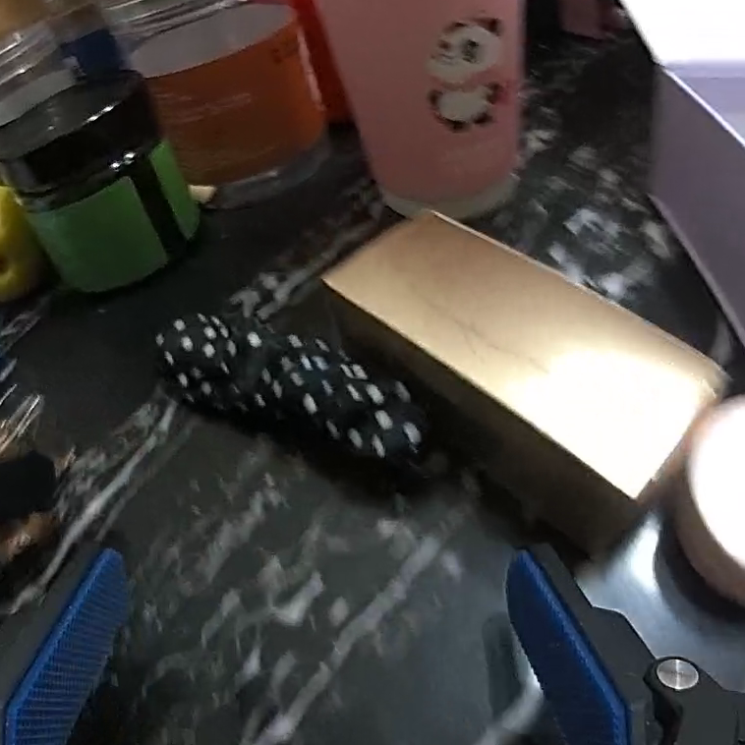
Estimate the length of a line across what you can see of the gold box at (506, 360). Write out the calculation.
Actual span ≈ 5.0 cm
Edge pixels: (457, 442), (559, 275)
Apparent span = √((559 − 457)² + (442 − 275)²) = 196 px
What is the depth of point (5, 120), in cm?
24.2
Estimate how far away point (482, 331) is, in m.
0.140
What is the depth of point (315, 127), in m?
0.266
